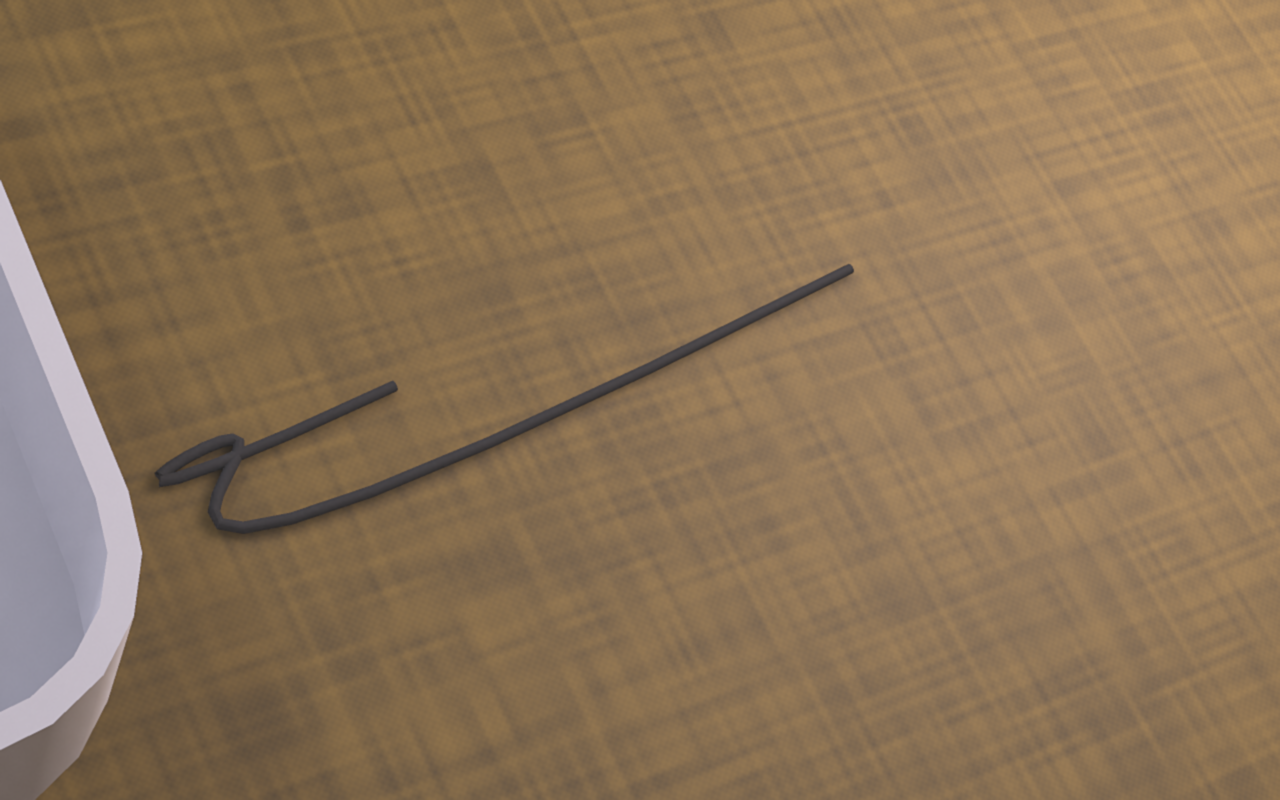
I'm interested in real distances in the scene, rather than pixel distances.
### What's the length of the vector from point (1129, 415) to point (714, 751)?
18.3 centimetres

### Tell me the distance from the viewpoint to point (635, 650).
63.2 centimetres

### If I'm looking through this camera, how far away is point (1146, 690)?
67.5 centimetres

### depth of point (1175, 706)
67.5 centimetres

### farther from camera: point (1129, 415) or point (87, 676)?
Point (1129, 415)

